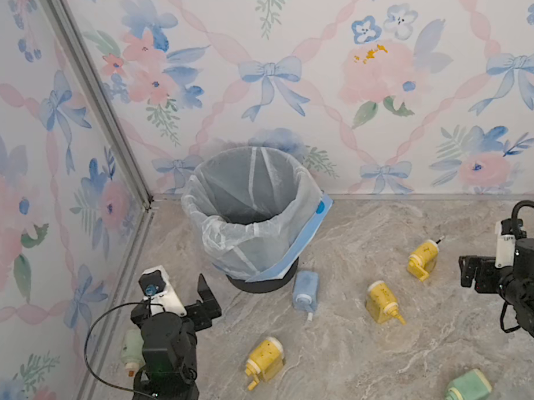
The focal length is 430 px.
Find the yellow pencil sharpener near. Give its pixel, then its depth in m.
(265, 362), 0.848 m
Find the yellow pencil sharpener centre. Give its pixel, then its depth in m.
(381, 303), 0.932 m
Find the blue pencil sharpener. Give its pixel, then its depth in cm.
(306, 284), 95.9 cm
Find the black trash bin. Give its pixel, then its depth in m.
(254, 288), 1.034 m
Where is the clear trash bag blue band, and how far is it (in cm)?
(261, 207), 103.1 cm
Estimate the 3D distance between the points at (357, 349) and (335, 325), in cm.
7.5
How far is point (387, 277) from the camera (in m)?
1.064
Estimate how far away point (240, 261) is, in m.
0.878
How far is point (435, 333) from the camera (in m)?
0.971
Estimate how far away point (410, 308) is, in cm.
101.1
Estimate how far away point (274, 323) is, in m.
0.982
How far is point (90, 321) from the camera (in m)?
0.998
